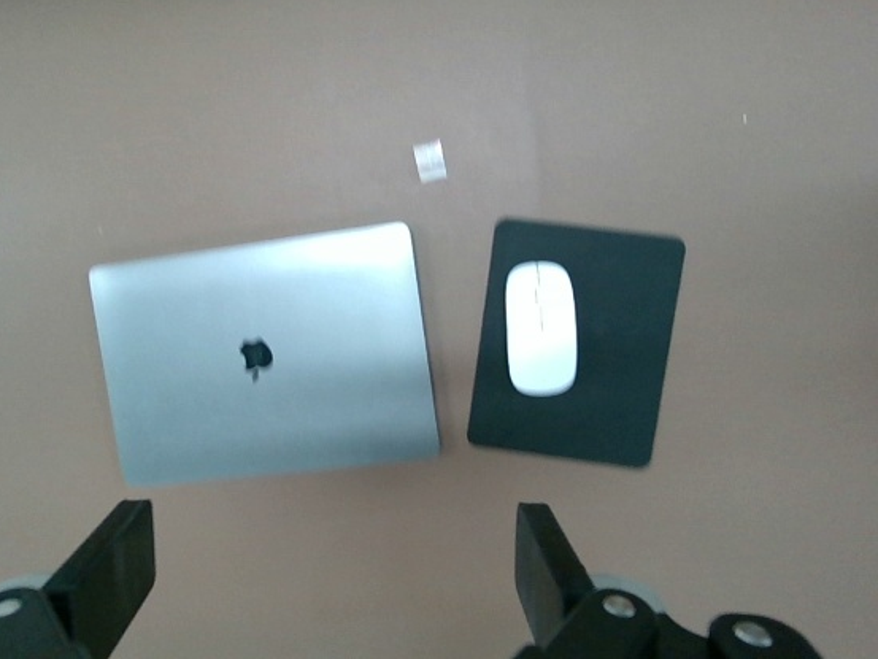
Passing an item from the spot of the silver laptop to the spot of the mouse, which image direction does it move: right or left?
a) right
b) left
a
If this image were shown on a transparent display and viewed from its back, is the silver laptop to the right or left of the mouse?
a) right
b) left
a
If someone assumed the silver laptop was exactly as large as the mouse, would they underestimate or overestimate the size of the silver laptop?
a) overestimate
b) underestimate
b
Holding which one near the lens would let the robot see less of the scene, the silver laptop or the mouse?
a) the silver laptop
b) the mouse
a
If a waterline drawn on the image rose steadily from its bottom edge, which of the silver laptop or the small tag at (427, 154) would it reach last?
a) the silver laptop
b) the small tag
b
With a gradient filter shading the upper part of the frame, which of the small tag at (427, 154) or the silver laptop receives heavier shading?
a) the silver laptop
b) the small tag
b
